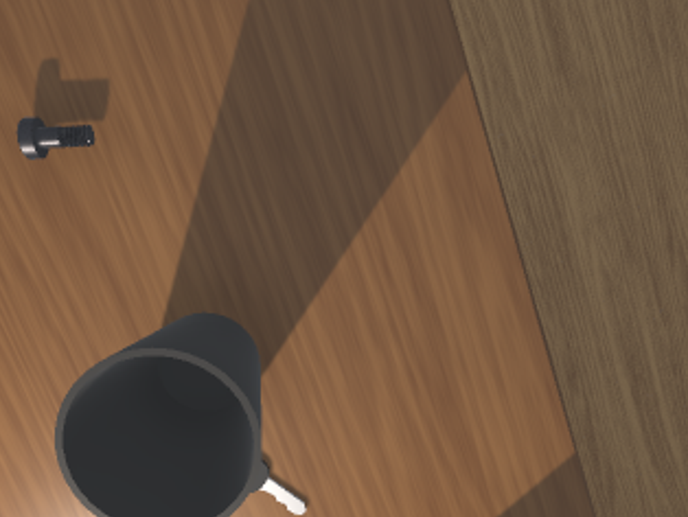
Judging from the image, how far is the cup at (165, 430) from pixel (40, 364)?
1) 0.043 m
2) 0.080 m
2
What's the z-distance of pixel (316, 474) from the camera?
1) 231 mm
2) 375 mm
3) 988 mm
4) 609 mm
2
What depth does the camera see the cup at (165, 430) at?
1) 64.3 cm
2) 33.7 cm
2
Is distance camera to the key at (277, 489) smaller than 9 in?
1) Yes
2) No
2
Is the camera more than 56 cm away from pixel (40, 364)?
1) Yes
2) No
2
